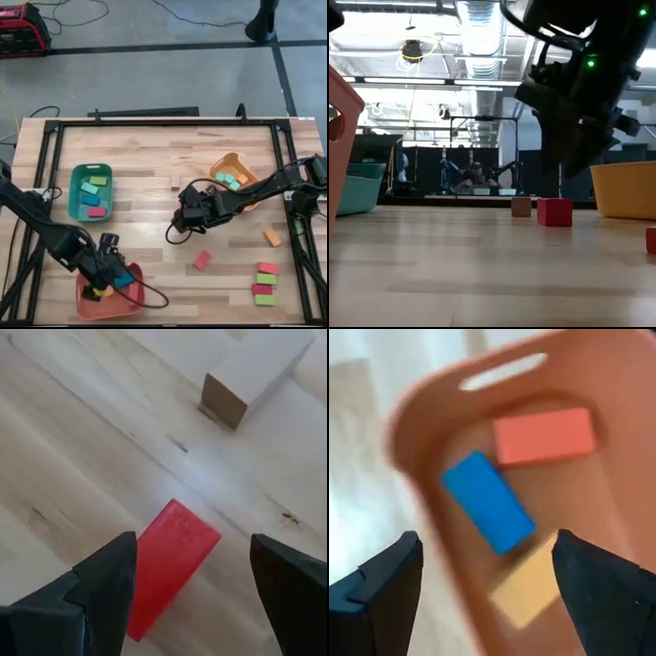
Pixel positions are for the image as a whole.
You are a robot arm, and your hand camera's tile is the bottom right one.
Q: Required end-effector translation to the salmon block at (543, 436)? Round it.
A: The fingertips need to go 4cm to the right, 3cm up and 9cm forward.
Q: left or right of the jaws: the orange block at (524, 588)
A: right
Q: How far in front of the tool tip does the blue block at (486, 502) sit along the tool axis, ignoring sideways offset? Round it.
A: 7cm along the approach axis.
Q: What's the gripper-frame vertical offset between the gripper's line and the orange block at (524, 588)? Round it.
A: Should be 6cm down.
